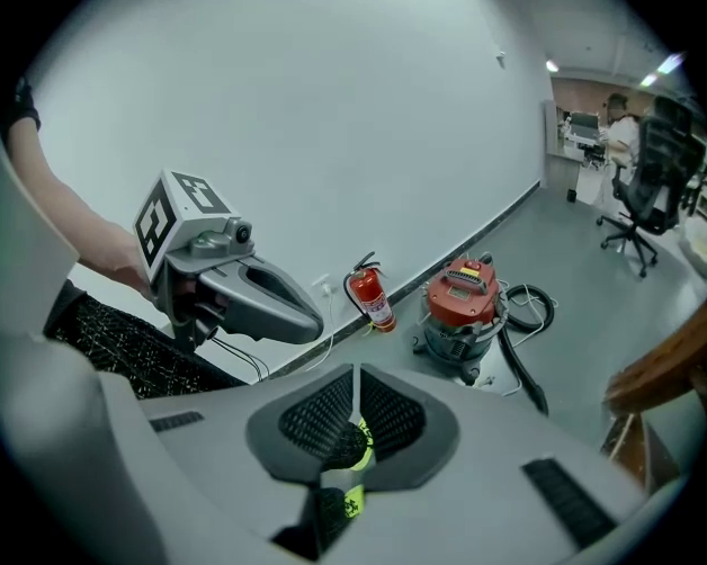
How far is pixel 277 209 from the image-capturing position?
0.53 m

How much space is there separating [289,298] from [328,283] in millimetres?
617

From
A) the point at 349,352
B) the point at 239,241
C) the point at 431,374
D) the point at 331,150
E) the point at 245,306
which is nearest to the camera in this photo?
the point at 245,306

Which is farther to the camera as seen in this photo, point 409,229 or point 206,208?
point 409,229

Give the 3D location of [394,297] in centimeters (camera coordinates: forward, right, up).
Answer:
(101.4, 25.1, -9.3)

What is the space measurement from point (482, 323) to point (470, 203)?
85.0cm

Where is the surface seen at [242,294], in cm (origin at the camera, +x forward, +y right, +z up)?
(10.4, -7.6, -0.8)

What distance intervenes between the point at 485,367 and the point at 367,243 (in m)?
0.79

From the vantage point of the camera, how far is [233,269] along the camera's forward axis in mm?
123

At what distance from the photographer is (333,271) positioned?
0.76 metres

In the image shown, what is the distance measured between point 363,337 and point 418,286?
475 millimetres

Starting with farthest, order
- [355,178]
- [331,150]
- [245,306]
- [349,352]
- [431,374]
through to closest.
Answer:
[349,352]
[431,374]
[355,178]
[331,150]
[245,306]

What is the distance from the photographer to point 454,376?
642 mm

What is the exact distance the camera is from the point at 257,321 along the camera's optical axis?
0.11 metres

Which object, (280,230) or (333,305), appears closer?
(280,230)

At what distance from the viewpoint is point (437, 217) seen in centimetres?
83.6

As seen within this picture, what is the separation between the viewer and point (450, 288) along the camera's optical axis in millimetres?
482

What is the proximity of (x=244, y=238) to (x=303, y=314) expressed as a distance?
0.10 m

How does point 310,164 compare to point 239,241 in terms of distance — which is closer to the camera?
point 239,241

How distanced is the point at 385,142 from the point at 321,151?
0.26 metres

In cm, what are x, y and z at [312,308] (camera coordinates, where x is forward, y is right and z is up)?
(15.3, -3.8, -2.4)

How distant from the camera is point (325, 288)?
2.502 ft

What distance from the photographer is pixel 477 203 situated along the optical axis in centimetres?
90.6
